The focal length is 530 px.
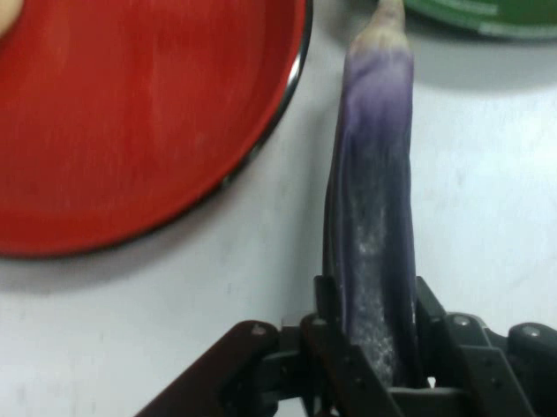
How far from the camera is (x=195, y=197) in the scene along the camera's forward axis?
0.23m

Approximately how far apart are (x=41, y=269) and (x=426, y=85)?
0.688ft

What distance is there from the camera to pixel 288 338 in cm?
13.8

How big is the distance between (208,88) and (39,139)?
88 mm

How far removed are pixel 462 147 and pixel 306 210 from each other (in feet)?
0.27

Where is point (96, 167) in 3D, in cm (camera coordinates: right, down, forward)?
(-8.9, -2.0, 26.3)

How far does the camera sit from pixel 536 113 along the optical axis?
0.26 m

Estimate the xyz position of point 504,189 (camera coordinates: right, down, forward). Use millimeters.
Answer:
(107, -9, 254)

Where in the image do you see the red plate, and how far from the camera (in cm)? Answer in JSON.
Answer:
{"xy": [131, 121], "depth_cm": 26.9}

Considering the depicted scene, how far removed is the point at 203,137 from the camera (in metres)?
0.26

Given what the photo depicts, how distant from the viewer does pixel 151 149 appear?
0.26 meters

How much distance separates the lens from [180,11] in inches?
11.02

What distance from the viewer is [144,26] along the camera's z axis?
0.28m

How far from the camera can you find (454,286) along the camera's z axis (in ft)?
0.81

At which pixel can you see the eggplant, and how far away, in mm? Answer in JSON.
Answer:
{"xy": [373, 219], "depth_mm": 174}

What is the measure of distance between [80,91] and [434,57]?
0.18 meters
